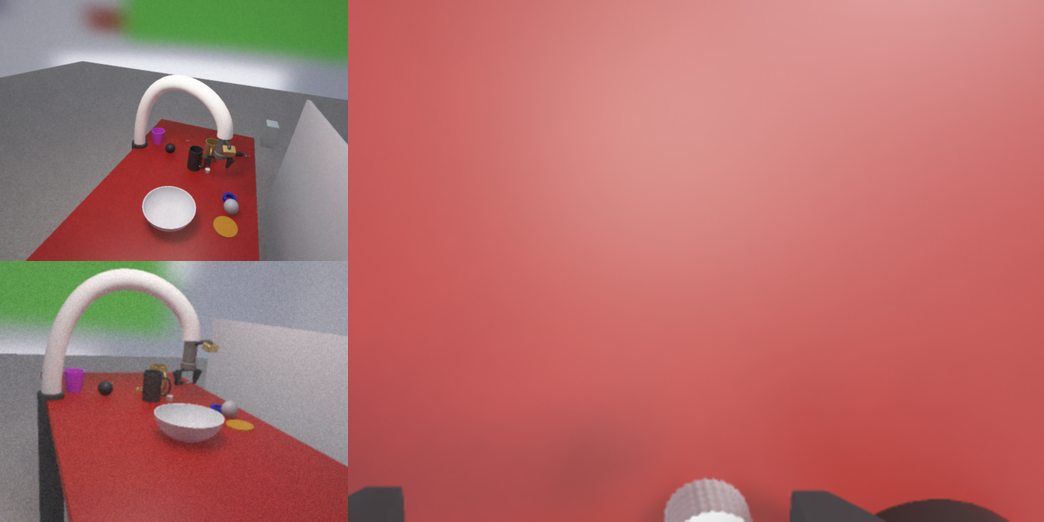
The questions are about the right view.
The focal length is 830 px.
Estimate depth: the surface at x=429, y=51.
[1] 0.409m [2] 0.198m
2

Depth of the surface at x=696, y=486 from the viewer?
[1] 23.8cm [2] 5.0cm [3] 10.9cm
1

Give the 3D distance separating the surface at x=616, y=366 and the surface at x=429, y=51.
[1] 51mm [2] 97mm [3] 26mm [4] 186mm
2

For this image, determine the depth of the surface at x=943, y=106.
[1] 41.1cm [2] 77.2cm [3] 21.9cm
3

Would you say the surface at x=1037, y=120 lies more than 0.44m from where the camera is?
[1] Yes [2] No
2

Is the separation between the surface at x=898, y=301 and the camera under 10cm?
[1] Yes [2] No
2

